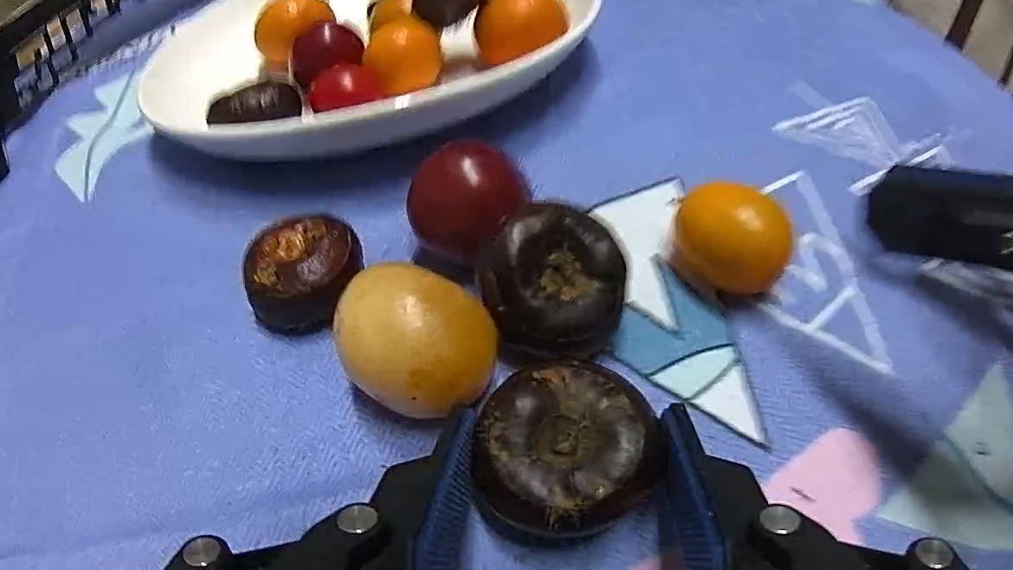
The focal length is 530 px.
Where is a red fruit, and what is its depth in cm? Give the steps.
Position in the image: (466, 192)
Endpoints: (422, 242), (501, 152)
Size in the image = √((501 − 422)² + (242 − 152)²) = 120 px
True size ≈ 3.6 cm
Distance from the camera = focal length × true size ÷ size in the image = 530 × 3.6 ÷ 120 = 15.9 cm
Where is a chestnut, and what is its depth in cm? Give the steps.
Position in the image: (552, 275)
Endpoints: (477, 280), (626, 280)
Size in the image = 626 − 477 = 149 px
True size ≈ 4.0 cm
Distance from the camera = focal length × true size ÷ size in the image = 530 × 4.0 ÷ 149 = 14.2 cm
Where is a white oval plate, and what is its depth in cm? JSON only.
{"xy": [210, 55], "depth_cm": 24.3}
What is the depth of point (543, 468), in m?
0.11
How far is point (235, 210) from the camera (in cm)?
18.5
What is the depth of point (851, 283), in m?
0.18
